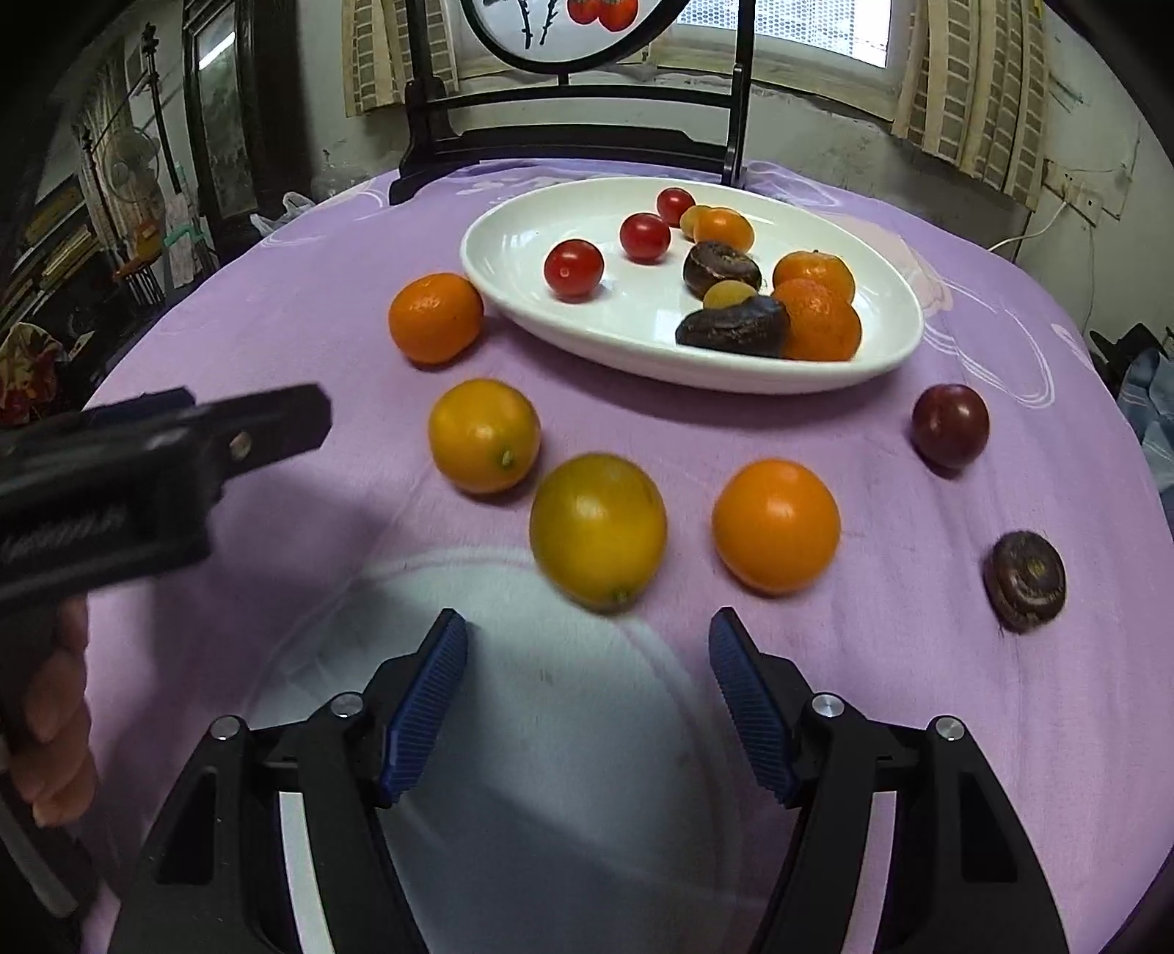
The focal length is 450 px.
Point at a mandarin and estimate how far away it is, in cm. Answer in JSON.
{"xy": [435, 318], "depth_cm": 17.6}
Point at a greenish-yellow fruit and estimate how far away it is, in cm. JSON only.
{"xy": [599, 533], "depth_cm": 10.9}
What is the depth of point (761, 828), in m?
0.089
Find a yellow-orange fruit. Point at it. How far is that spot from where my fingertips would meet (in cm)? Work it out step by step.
Where the fingertips would meet: pixel (593, 624), depth ≈ 12.9 cm
Yellow-orange fruit: pixel (485, 435), depth ≈ 13.0 cm
Forward = object depth − fingertip depth = 13.0 − 12.9 = 0.1 cm
Right of the fingertips ≈ -3.2 cm
Down from the fingertips ≈ -5.6 cm
Distance = √(forward² + right² + down²) = √(0.1² + (-3.2)² + (-5.6)²) = 6.5 cm
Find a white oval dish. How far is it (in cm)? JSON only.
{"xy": [529, 250], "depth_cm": 24.5}
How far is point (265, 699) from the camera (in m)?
0.108
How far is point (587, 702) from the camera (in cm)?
11.3
